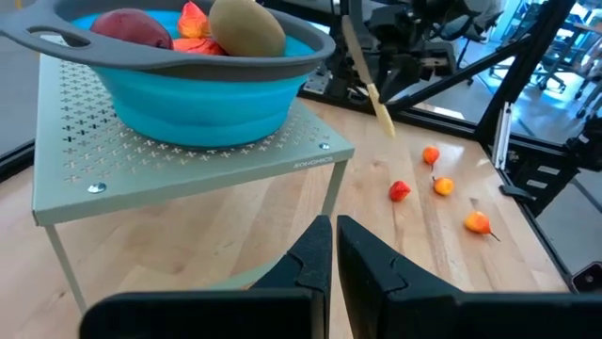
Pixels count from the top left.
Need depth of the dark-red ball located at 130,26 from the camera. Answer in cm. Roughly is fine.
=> 18 cm
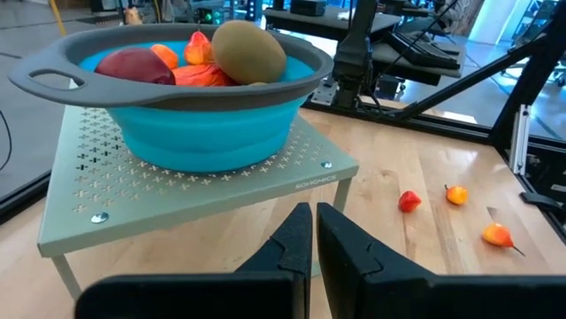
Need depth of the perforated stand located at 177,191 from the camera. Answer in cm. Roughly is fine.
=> 20 cm
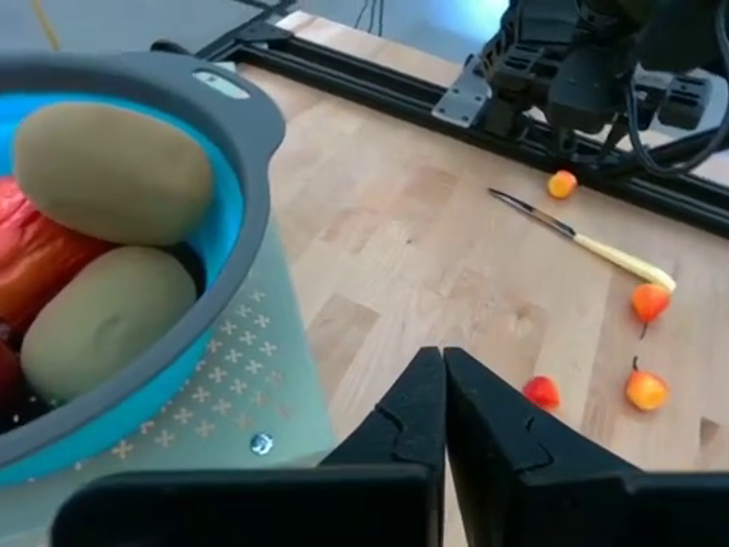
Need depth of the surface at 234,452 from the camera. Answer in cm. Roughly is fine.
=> 21 cm
